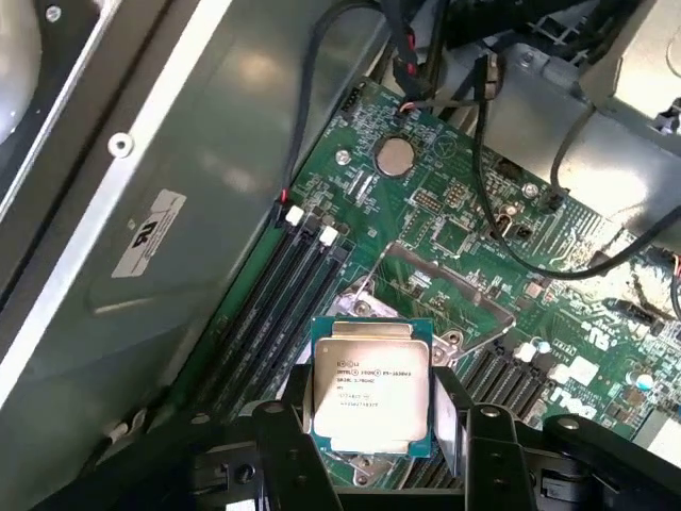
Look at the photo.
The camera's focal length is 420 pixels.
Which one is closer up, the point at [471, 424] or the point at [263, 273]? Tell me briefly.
Closer: the point at [471, 424]
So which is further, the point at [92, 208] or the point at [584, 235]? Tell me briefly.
The point at [584, 235] is more distant.
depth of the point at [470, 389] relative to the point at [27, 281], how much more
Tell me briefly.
13.9 cm.
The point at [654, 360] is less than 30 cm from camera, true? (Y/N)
Y
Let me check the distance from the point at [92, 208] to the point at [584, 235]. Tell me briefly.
Roughly 22.4 cm.
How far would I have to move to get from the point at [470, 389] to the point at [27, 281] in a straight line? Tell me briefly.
~20.3 cm
